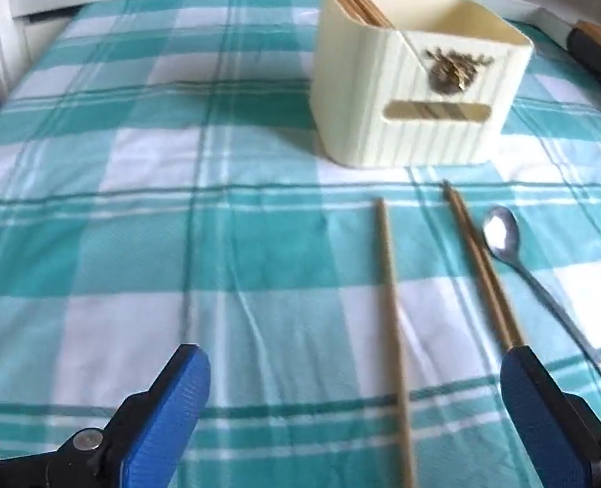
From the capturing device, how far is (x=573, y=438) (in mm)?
68

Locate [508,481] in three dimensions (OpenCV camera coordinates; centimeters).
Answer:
(10.8, 13.1, 18.9)

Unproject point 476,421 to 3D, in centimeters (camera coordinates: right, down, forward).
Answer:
(9.6, 10.1, 21.4)

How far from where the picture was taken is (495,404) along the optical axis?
22.0cm

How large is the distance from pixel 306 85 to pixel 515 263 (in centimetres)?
28.4

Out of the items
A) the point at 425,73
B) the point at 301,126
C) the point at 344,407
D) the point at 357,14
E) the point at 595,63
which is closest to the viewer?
the point at 344,407

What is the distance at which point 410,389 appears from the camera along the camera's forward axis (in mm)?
228

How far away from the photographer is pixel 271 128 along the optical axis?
1.263 feet

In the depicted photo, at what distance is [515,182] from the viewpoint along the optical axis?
0.361 metres

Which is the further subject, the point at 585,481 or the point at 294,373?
the point at 294,373

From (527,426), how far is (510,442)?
0.487ft

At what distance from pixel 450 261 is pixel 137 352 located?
0.216 metres

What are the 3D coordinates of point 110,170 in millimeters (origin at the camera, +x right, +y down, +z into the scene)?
(-161, -60, 335)

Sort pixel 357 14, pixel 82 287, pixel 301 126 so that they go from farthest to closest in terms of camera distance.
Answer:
pixel 301 126 > pixel 357 14 > pixel 82 287

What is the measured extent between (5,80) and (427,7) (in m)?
0.731

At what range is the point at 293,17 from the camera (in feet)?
1.918

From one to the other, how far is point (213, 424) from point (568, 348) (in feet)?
0.757

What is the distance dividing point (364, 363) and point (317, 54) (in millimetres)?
270

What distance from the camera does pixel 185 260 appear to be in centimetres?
28.0

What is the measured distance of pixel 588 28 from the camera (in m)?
0.577

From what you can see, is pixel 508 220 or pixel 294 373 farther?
pixel 508 220

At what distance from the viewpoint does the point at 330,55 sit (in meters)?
0.322
